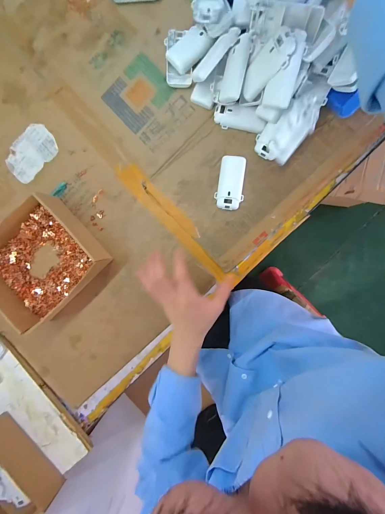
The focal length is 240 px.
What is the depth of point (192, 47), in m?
0.415
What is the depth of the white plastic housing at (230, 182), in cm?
44.4
